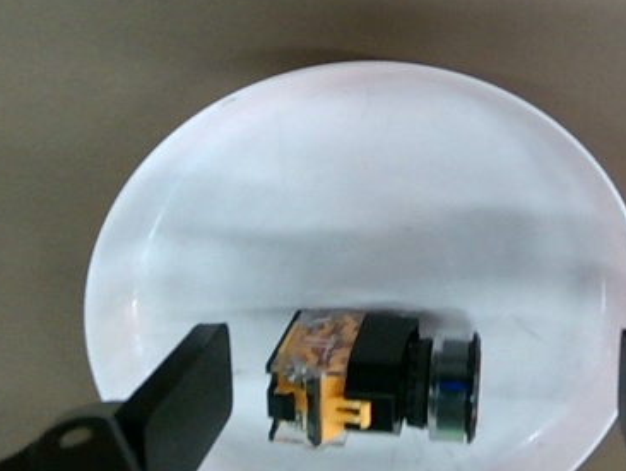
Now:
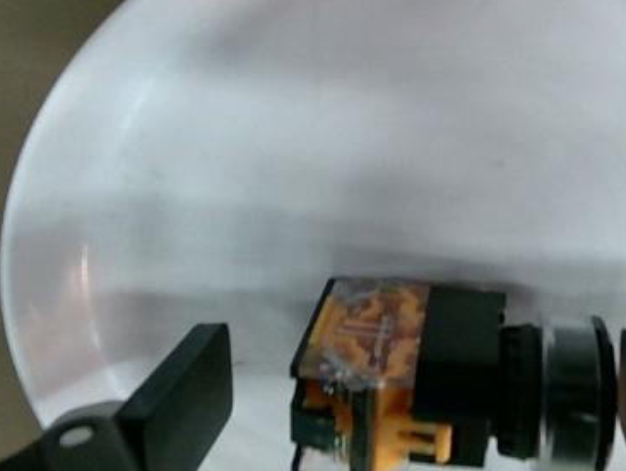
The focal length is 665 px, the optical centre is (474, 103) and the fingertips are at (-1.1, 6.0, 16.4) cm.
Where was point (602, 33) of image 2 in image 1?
[473, 143]
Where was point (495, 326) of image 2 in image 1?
[403, 339]
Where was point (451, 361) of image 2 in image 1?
[370, 362]
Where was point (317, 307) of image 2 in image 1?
[287, 329]
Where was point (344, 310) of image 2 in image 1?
[305, 331]
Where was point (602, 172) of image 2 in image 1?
[481, 232]
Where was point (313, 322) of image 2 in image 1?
[283, 339]
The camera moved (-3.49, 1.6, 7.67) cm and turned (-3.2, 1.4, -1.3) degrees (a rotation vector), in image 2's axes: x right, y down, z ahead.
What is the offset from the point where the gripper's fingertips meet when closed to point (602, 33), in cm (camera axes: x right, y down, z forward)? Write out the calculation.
Match in image 1: (473, 143)
Lens distortion: small
Without the rotation = (473, 143) rotated by (3.2, -1.4, 1.3) degrees = (456, 106)
Shift in x = 456 - 602 = -146 px
Pixels from centre = 456 - 474 = -18 px
Depth = (focal length × move right - pixels from centre × move ahead) / shift = (665 × (-3.49) - (-18) × 7.67) / (-146) = (-2320.85 - (-138.06)) / (-146) = -2182.79 / (-146) = 15.0 cm
Right of the camera = (x - centre x) × depth / focal length = (602 - 474) × 15.0 / 665 = 2.9 cm
Down from the camera = (y - centre y) × depth / focal length = (33 - 103) × 15.0 / 665 = -1.6 cm
From the fingertips = (right, down, depth) - fingertips = (2.9, -1.6, 15.0) - (-1.1, 6.0, 16.4) = (4.0, -7.6, -1.4) cm
Between the fingers? no
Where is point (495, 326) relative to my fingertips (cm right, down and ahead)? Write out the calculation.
Match in image 1: (403, 339)
Lens distortion: small
Without the rotation = (403, 339) rotated by (3.2, -1.4, 1.3) degrees = (383, 297)
Shift in x = 383 - 495 = -112 px
Pixels from centre = 383 - 474 = -91 px
Depth = (focal length × move right - pixels from centre × move ahead) / shift = (665 × (-3.49) - (-91) × 7.67) / (-112) = (-2320.85 - (-697.97)) / (-112) = -1622.88 / (-112) = 14.5 cm
Right of the camera = (x - centre x) × depth / focal length = (495 - 474) × 14.5 / 665 = 0.5 cm
Down from the camera = (y - centre y) × depth / focal length = (326 - 103) × 14.5 / 665 = 4.9 cm
From the fingertips = (right, down, depth) - fingertips = (0.5, 4.9, 14.5) - (-1.1, 6.0, 16.4) = (1.6, -1.1, -1.9) cm
Between the fingers? maybe
